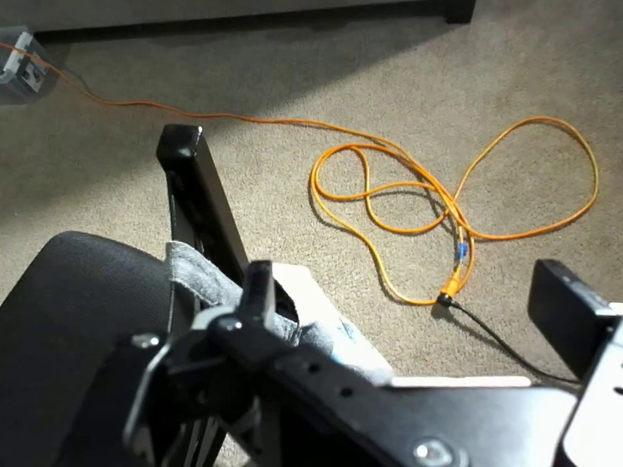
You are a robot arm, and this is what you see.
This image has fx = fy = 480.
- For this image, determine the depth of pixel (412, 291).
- ~1085 mm.
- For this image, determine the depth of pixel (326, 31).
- ~1530 mm.
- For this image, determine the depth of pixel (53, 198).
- ~1438 mm.
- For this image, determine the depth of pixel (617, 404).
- ~81 mm.
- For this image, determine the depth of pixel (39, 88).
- ~1684 mm.
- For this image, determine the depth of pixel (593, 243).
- ~1077 mm.
